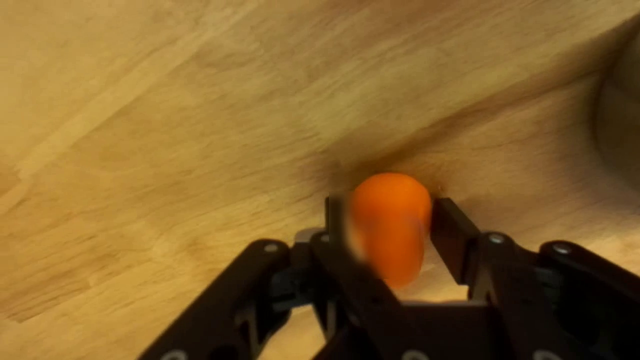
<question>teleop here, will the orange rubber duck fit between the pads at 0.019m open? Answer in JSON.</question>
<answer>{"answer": false}</answer>
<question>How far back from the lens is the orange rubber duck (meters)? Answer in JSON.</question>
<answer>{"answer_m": 0.146}</answer>
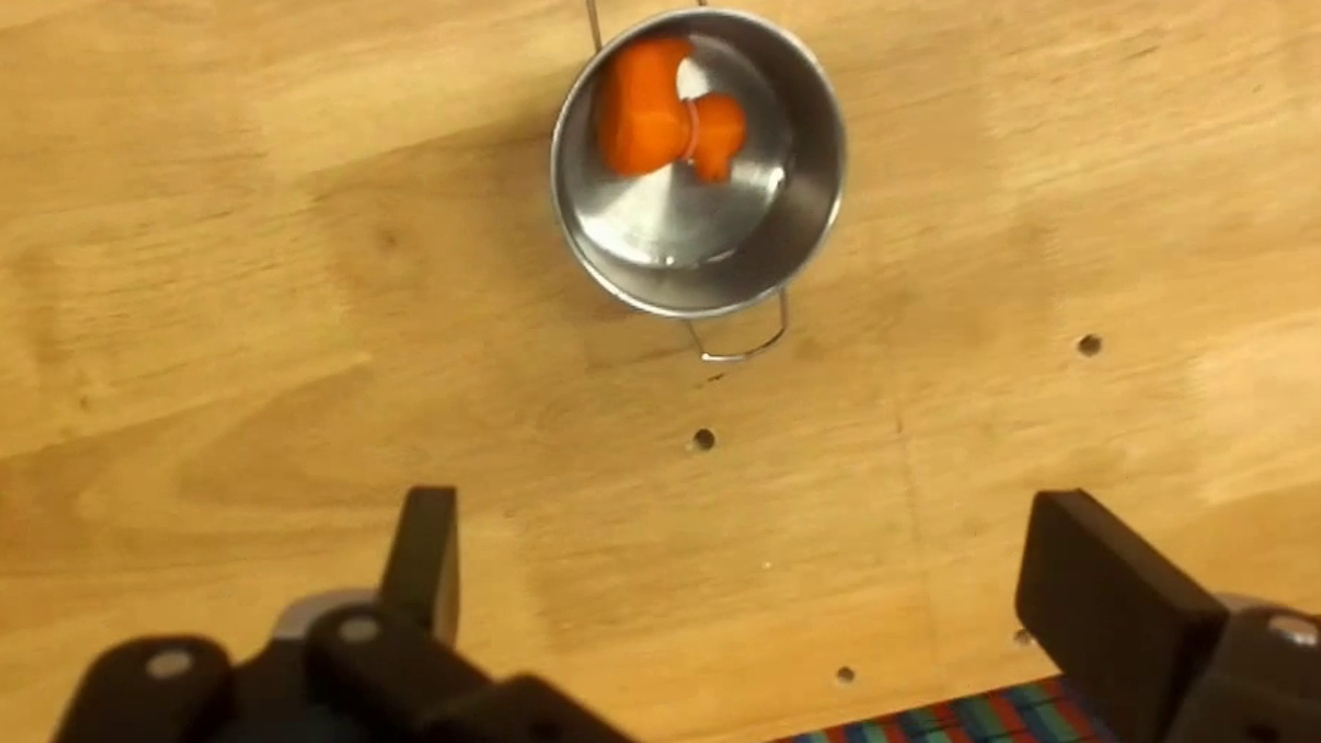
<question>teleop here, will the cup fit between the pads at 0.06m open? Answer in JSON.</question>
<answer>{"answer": false}</answer>
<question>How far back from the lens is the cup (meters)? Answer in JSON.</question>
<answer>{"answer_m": 0.373}</answer>
